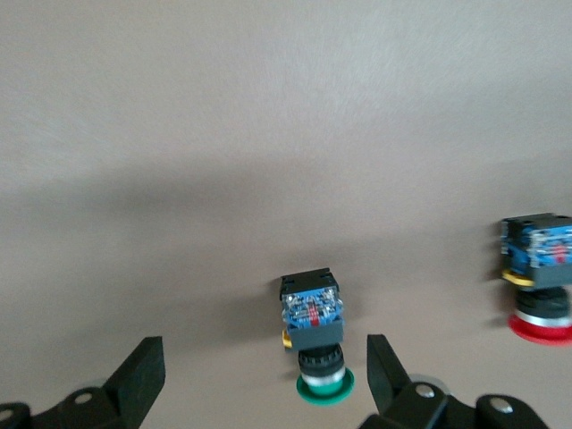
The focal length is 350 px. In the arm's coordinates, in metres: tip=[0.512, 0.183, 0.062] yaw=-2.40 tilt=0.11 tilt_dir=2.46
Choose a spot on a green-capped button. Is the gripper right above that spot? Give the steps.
Green-capped button: pixel (314, 337)
Going straight down, the gripper lands at: (269, 284)
Error right in the picture ≈ 0.027 m
Error up in the picture ≈ -0.021 m
Picture right, in the arm's axes = (cos(yaw), sin(yaw)) = (cos(-2.40), sin(-2.40)) = (-0.737, -0.675)
Picture up, in the arm's axes = (-sin(yaw), cos(yaw)) = (0.675, -0.737)
Move = error right * picture right + error up * picture up = 0.027 * (-0.737, -0.675) + (-0.021) * (0.675, -0.737) = (-0.034, -0.003) m
Target = tip + move = (0.512, 0.183) + (-0.034, -0.003) = (0.478, 0.180) m
Length of the move = sqrt((-0.034)^2 + (-0.003)^2) = 0.034 m
Lined up (within 0.02 m)? 0.034 >= 0.02, so no
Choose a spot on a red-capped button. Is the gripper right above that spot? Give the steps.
Red-capped button: pixel (539, 280)
Going straight down, the gripper lands at: (269, 284)
Error right in the picture ≈ 0.160 m
Error up in the picture ≈ 0.011 m
Picture right, in the arm's axes = (cos(yaw), sin(yaw)) = (cos(-2.40), sin(-2.40)) = (-0.737, -0.675)
Picture up, in the arm's axes = (-sin(yaw), cos(yaw)) = (0.675, -0.737)
Move = error right * picture right + error up * picture up = 0.160 * (-0.737, -0.675) + 0.011 * (0.675, -0.737) = (-0.110, -0.116) m
Target = tip + move = (0.512, 0.183) + (-0.110, -0.116) = (0.402, 0.067) m
Length of the move = sqrt((-0.110)^2 + (-0.116)^2) = 0.160 m
Lined up (within 0.02 m)? 0.160 >= 0.02, so no
